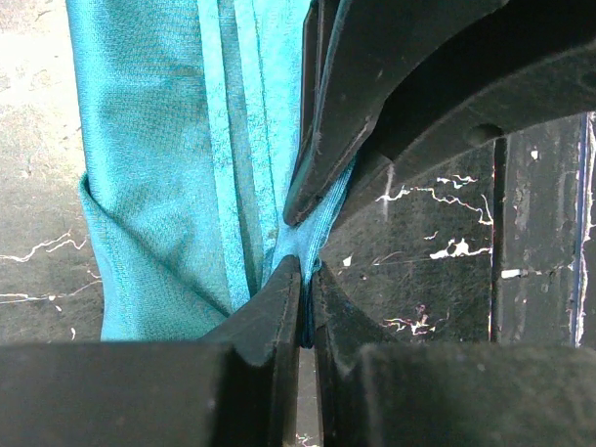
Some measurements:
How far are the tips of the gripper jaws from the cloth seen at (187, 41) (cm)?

11.3

